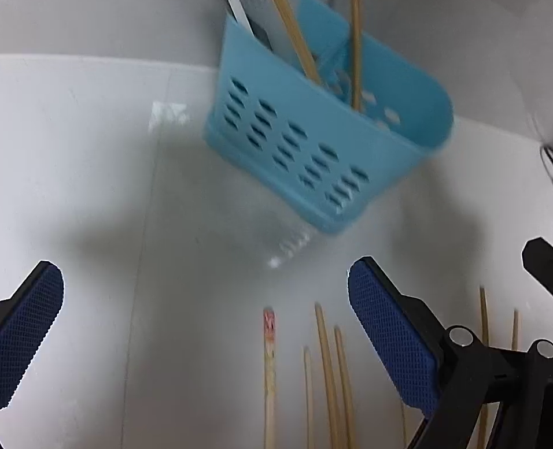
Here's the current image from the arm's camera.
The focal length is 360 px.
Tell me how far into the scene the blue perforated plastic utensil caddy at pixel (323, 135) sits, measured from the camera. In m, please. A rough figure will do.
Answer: It's 0.22 meters away.
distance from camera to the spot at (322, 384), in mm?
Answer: It's roughly 259 millimeters from the lens.
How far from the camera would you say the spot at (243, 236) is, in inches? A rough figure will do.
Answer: 11 inches from the camera.
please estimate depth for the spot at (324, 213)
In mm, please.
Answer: Looks like 288 millimeters.
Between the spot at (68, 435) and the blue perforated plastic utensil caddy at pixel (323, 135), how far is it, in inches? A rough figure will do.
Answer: Approximately 11 inches.
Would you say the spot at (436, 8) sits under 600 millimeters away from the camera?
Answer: Yes
